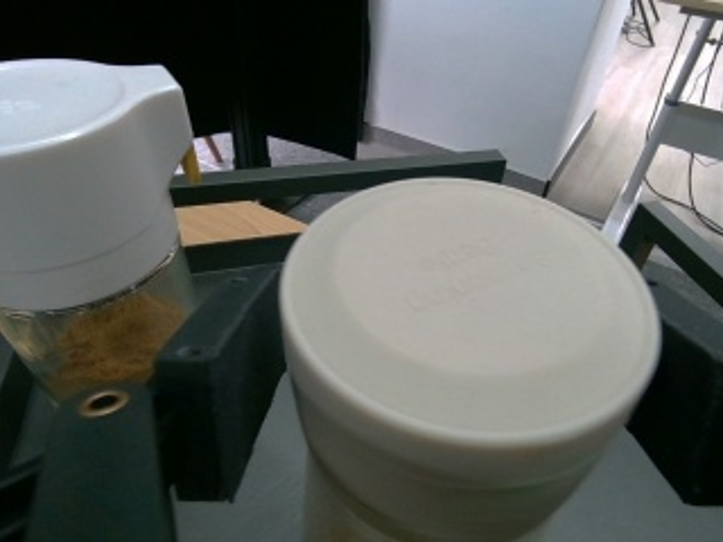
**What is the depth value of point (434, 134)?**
~187.6 cm

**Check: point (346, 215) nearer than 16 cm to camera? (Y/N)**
Y

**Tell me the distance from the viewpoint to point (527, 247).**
~6.7 cm

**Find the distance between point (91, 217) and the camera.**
~12.5 cm

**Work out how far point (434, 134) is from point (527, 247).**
~190.2 cm

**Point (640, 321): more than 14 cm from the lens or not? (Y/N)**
N

